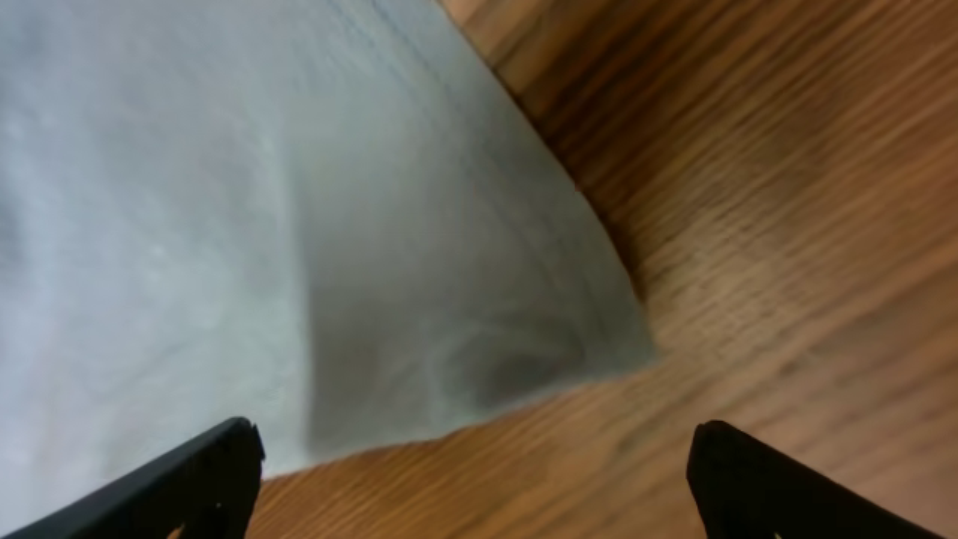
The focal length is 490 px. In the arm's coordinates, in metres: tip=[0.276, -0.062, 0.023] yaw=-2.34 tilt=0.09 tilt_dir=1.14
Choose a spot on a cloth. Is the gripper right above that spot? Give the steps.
Cloth: at (307, 253)
Spot straight below the gripper: (485, 347)
Gap right in the picture ≈ -0.044 m
Gap up in the picture ≈ 0.024 m
Picture right, in the arm's axes = (cos(yaw), sin(yaw)) = (cos(-2.34), sin(-2.34)) = (-0.696, -0.718)
Picture up, in the arm's axes = (-sin(yaw), cos(yaw)) = (0.718, -0.696)
Move = gap right · picture right + gap up · picture up = -0.044 · (-0.696, -0.718) + 0.024 · (0.718, -0.696) = (0.048, 0.015) m
Target = tip + move = (0.276, -0.062) + (0.048, 0.015) = (0.324, -0.047) m
Length of the move = √(0.048² + 0.015²) = 0.050 m
Lined up (within 0.02 m)? 0.050 ≥ 0.02, so no
